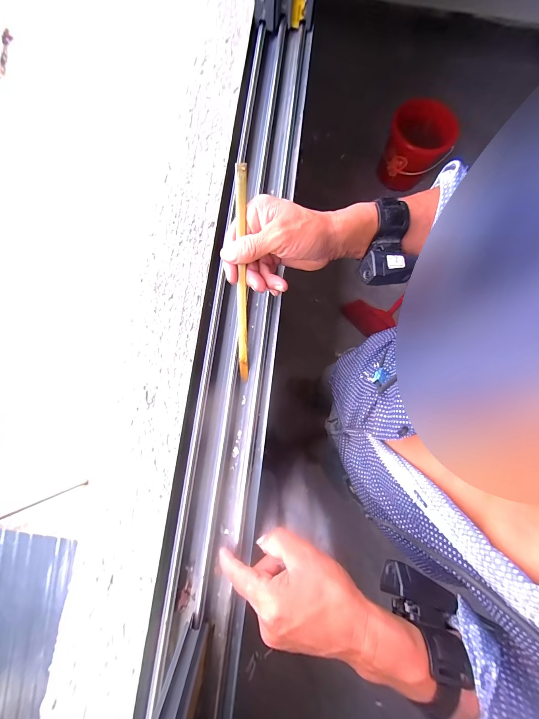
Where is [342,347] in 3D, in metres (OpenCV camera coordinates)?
(0.422, -0.071, 1.600)

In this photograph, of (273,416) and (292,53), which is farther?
(273,416)

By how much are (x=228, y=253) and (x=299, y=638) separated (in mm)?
355

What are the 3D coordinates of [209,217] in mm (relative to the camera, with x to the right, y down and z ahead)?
(-90, -212, 412)

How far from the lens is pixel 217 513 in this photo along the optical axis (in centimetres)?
33.3

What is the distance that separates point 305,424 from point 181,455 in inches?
53.99

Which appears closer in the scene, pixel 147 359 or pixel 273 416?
pixel 147 359

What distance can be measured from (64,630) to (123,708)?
102 mm

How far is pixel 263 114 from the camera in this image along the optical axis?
0.465 metres

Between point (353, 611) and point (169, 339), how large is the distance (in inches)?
13.75

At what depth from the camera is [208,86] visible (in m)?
0.465

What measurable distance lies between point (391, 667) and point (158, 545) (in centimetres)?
25.8

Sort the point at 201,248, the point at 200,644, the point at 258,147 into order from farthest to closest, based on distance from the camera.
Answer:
the point at 258,147, the point at 201,248, the point at 200,644

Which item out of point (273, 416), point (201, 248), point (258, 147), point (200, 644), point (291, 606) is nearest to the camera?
point (291, 606)

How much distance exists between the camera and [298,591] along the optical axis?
9.42 inches

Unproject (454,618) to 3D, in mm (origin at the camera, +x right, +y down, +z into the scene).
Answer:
(178, 249, 264)

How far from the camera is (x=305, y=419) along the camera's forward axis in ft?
5.434

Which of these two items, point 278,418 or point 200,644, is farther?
point 278,418

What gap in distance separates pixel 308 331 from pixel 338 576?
4.551 feet

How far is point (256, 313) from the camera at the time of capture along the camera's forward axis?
0.375 meters

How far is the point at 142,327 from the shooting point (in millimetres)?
378

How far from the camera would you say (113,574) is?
0.328 m

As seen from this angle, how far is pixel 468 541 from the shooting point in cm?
19.3
